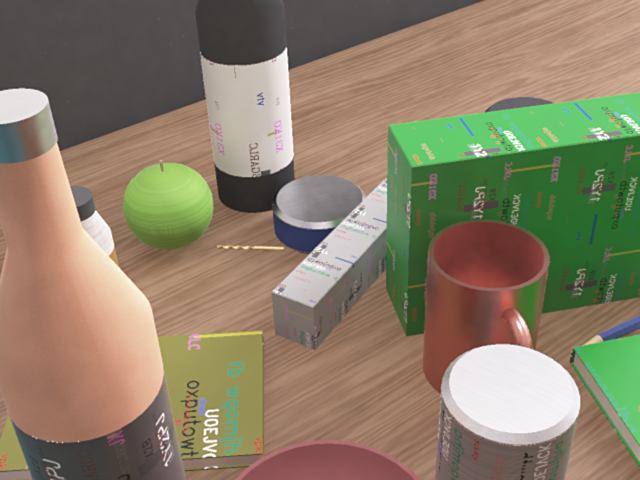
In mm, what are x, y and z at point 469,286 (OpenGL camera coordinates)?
(95, -29, -535)

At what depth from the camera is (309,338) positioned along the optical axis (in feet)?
2.10

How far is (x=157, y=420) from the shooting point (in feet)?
1.35

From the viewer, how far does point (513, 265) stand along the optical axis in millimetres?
602

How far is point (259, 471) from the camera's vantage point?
1.709 feet

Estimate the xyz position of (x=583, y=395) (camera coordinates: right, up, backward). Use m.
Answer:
(0.187, -0.110, -0.598)

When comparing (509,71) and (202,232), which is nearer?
(202,232)

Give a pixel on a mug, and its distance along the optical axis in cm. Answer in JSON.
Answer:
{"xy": [480, 308], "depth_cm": 54.0}

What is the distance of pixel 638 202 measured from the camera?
2.038ft

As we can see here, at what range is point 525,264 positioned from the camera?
0.59m

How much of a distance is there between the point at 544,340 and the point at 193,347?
10.50 inches

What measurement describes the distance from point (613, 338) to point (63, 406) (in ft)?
1.40

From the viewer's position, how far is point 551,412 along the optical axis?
17.39 inches

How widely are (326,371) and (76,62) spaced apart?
472mm

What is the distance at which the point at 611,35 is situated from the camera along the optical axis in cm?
110.6

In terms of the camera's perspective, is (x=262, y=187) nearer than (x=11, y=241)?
No

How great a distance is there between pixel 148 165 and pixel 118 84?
12.1 centimetres
